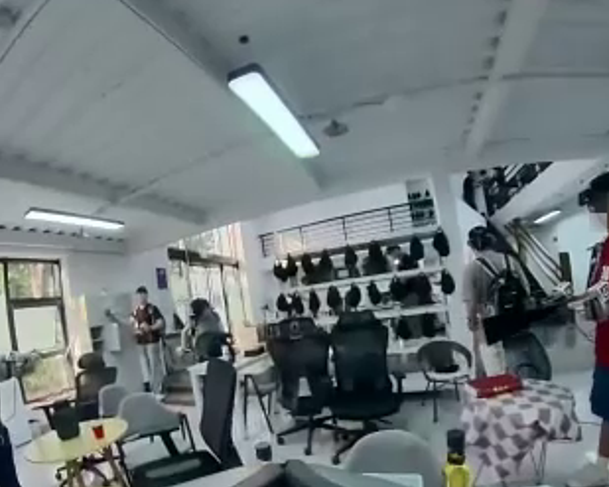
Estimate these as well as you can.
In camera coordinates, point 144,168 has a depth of 3.1m.
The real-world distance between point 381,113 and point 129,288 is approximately 4.6m.
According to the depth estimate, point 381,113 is 2.9m from the camera.
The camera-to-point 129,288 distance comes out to 4.6m.
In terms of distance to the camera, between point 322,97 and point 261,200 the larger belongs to point 261,200.
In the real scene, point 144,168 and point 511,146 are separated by 4.3m, point to point.
